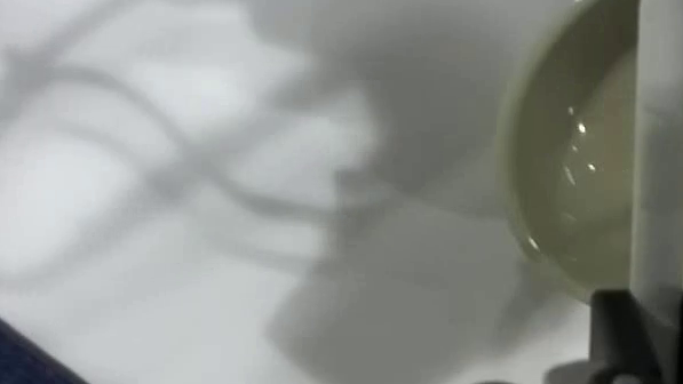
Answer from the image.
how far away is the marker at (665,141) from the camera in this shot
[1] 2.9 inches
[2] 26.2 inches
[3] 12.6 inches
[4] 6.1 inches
[4] 6.1 inches
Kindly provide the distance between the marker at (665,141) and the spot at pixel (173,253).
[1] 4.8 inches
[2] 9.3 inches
[2] 9.3 inches
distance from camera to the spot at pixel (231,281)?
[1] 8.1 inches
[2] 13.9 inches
[2] 13.9 inches
